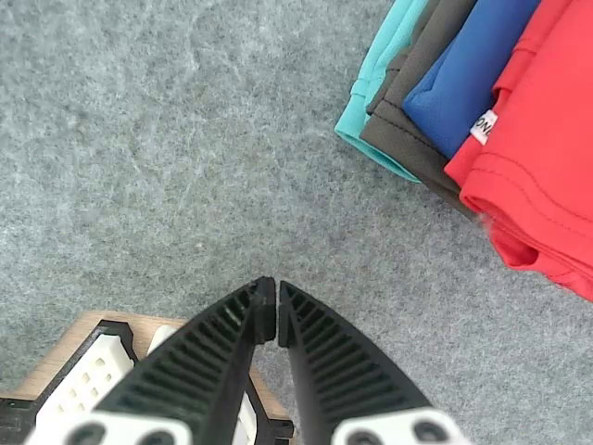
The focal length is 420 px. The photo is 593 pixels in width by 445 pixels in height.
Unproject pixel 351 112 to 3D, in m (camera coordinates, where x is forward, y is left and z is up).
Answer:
(0.198, -0.022, 0.052)

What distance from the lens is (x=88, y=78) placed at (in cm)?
19.1

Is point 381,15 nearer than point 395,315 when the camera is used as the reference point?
Yes

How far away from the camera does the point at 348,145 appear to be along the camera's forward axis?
214mm

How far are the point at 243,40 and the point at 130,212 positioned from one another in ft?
0.326

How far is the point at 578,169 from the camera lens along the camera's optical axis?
0.479 ft

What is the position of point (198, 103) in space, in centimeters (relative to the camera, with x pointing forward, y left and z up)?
(19.9, 5.1, 5.7)

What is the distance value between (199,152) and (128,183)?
0.037 m

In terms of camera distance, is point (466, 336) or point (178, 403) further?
point (466, 336)

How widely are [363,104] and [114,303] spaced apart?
16.0cm

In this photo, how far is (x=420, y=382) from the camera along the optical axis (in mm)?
254

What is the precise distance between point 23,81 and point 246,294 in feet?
0.495

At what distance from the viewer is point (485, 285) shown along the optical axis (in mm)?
244

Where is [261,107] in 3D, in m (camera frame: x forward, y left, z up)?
(0.204, 0.021, 0.056)

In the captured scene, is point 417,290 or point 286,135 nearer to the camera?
point 286,135

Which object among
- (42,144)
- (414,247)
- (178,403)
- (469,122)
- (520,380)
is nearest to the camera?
(178,403)

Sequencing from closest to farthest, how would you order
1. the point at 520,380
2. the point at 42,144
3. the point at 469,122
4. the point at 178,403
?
the point at 178,403, the point at 469,122, the point at 42,144, the point at 520,380

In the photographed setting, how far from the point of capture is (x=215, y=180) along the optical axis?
0.209 m

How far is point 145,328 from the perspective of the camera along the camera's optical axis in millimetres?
222

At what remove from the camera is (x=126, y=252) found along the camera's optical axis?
0.693 ft

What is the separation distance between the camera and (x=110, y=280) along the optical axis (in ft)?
0.700

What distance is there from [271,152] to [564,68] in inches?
4.96

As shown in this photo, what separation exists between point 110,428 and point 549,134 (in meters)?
0.151
